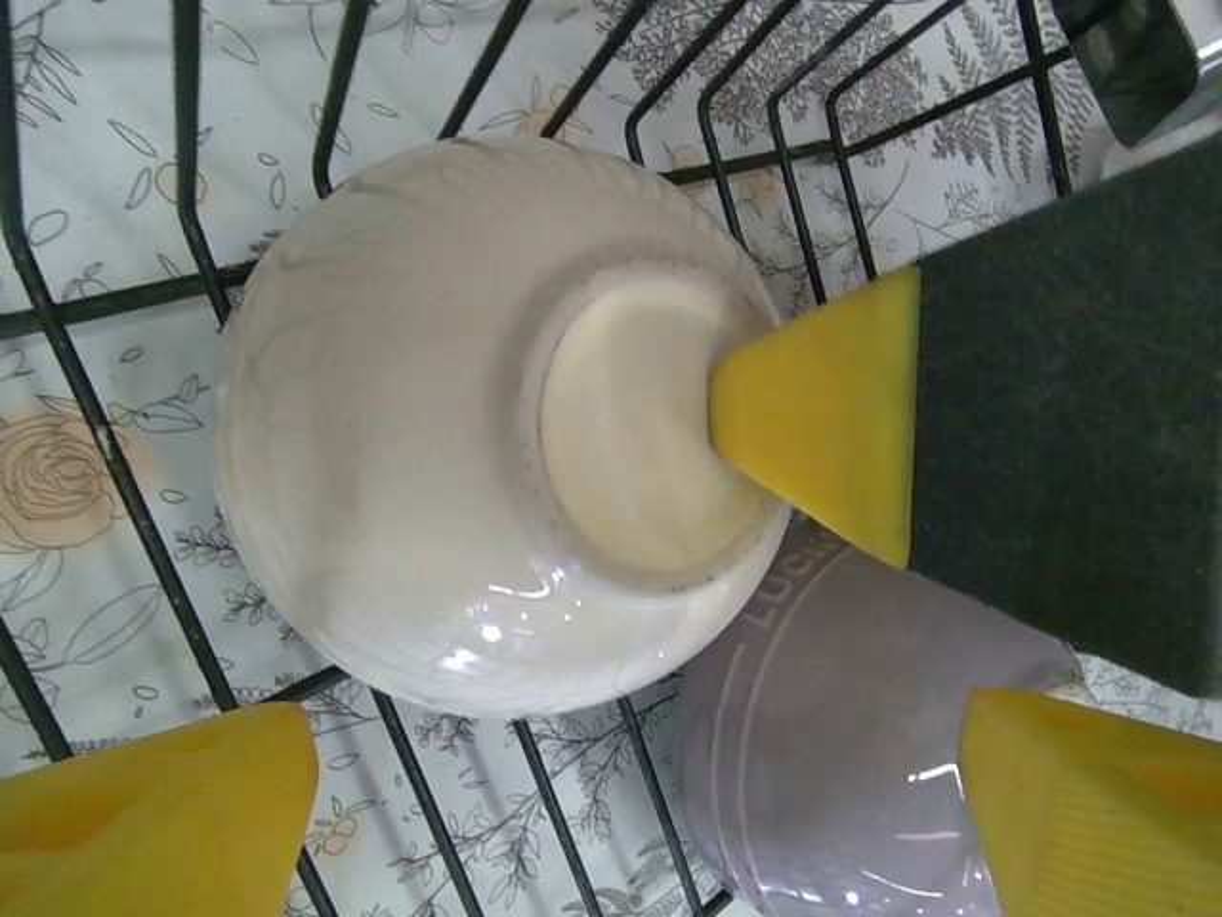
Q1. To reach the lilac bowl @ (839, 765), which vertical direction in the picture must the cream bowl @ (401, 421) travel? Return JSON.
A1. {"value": "down"}

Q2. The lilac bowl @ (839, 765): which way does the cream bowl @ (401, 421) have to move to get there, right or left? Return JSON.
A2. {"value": "right"}

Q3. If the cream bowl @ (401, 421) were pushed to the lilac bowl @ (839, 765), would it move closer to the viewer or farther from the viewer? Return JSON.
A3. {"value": "farther"}

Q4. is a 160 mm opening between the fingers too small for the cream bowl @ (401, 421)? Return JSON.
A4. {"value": false}

